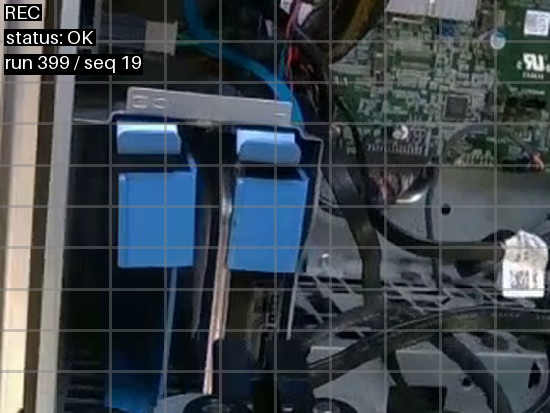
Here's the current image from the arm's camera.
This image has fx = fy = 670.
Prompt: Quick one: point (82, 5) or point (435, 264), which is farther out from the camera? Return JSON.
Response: {"answer": "point (435, 264)"}

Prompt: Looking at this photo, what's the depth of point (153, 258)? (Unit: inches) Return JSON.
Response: {"answer_in": 7.1}

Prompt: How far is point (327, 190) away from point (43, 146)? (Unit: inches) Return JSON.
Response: {"answer_in": 7.6}

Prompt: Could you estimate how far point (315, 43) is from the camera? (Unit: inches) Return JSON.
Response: {"answer_in": 9.2}

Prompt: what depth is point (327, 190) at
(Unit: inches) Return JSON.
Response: {"answer_in": 13.0}

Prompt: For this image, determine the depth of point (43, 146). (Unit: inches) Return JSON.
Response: {"answer_in": 6.2}

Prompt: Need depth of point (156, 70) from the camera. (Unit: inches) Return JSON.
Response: {"answer_in": 8.5}

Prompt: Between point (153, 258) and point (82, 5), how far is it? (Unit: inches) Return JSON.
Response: {"answer_in": 2.8}

